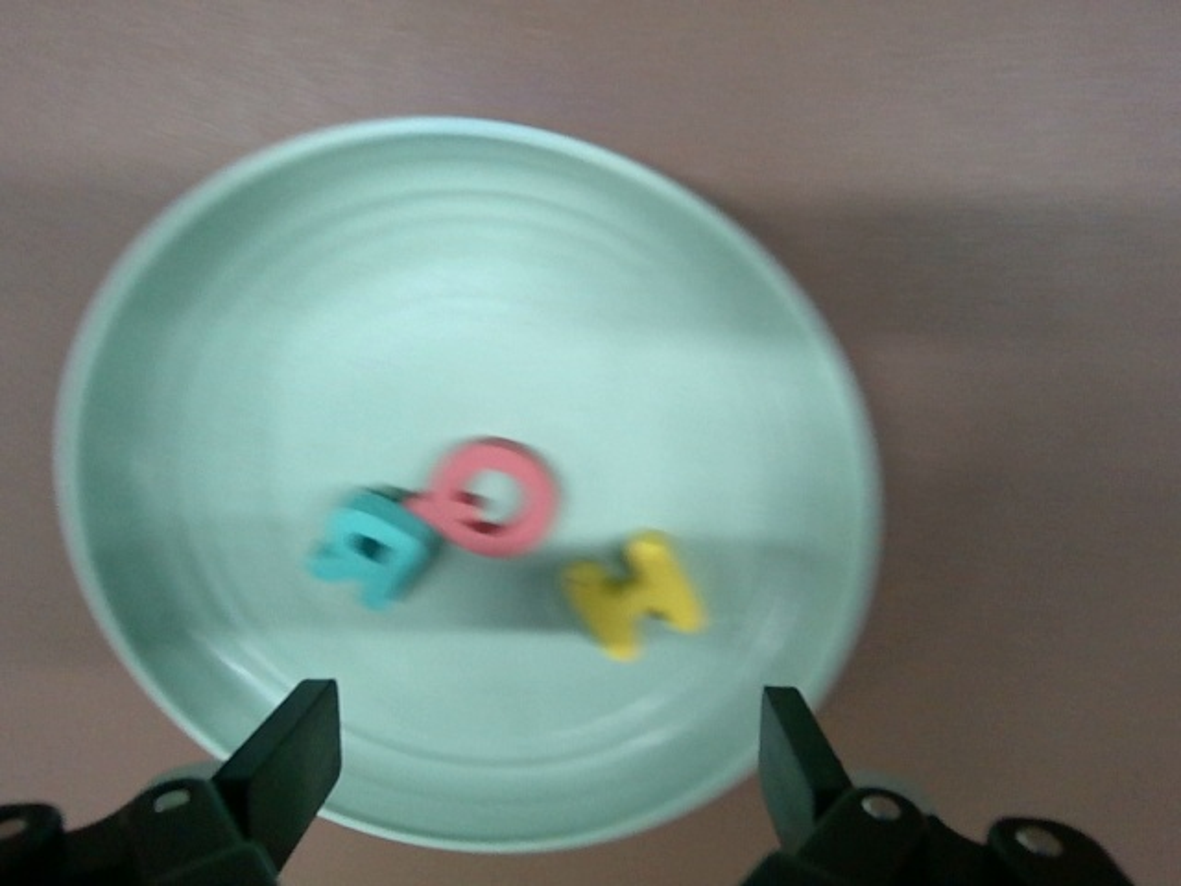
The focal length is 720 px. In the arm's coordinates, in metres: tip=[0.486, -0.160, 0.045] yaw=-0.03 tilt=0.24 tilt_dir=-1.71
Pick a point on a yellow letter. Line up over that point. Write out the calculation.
Yellow letter: at (635, 595)
Going straight down, the gripper lands at: (564, 612)
Offset right in the picture ≈ 0.021 m
Offset up in the picture ≈ 0.011 m
Picture right, in the arm's axes = (cos(yaw), sin(yaw)) = (cos(-0.03), sin(-0.03)) = (1.000, -0.030)
Picture up, in the arm's axes = (-sin(yaw), cos(yaw)) = (0.030, 1.000)
Move = offset right × picture right + offset up × picture up = 0.021 × (1.000, -0.030) + 0.011 × (0.030, 1.000) = (0.021, 0.010) m
New position = tip + move = (0.486, -0.160) + (0.021, 0.010) = (0.507, -0.150) m
Distance to move = √(0.021² + 0.010²) = 0.023 m
Already lined up (within 0.02 m)? 0.023 ≥ 0.02, so no
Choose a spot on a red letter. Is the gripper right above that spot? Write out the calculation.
Red letter: at (489, 501)
Going straight down, the gripper lands at: (564, 612)
Offset right in the picture ≈ -0.019 m
Offset up in the picture ≈ 0.036 m
Picture right, in the arm's axes = (cos(yaw), sin(yaw)) = (cos(-0.03), sin(-0.03)) = (1.000, -0.030)
Picture up, in the arm's axes = (-sin(yaw), cos(yaw)) = (0.030, 1.000)
Move = offset right × picture right + offset up × picture up = -0.019 × (1.000, -0.030) + 0.036 × (0.030, 1.000) = (-0.018, 0.037) m
New position = tip + move = (0.486, -0.160) + (-0.018, 0.037) = (0.468, -0.123) m
Distance to move = √((-0.018)² + 0.037²) = 0.041 m
Lined up (within 0.02 m)? 0.041 ≥ 0.02, so no
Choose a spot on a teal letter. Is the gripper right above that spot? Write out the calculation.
Teal letter: at (375, 547)
Going straight down, the gripper lands at: (564, 612)
Offset right in the picture ≈ -0.050 m
Offset up in the picture ≈ 0.026 m
Picture right, in the arm's axes = (cos(yaw), sin(yaw)) = (cos(-0.03), sin(-0.03)) = (1.000, -0.030)
Picture up, in the arm's axes = (-sin(yaw), cos(yaw)) = (0.030, 1.000)
Move = offset right × picture right + offset up × picture up = -0.050 × (1.000, -0.030) + 0.026 × (0.030, 1.000) = (-0.049, 0.028) m
New position = tip + move = (0.486, -0.160) + (-0.049, 0.028) = (0.437, -0.132) m
Distance to move = √((-0.049)² + 0.028²) = 0.056 m
Lined up (within 0.02 m)? 0.056 ≥ 0.02, so no
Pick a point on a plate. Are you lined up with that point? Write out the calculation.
Plate: at (462, 279)
Going straight down, the gripper lands at: (564, 612)
Offset right in the picture ≈ -0.022 m
Offset up in the picture ≈ 0.095 m
Picture right, in the arm's axes = (cos(yaw), sin(yaw)) = (cos(-0.03), sin(-0.03)) = (1.000, -0.030)
Picture up, in the arm's axes = (-sin(yaw), cos(yaw)) = (0.030, 1.000)
Move = offset right × picture right + offset up × picture up = -0.022 × (1.000, -0.030) + 0.095 × (0.030, 1.000) = (-0.019, 0.096) m
New position = tip + move = (0.486, -0.160) + (-0.019, 0.096) = (0.467, -0.064) m
Distance to move = √((-0.019)² + 0.096²) = 0.098 m
Lined up (within 0.02 m)? 0.098 ≥ 0.02, so no
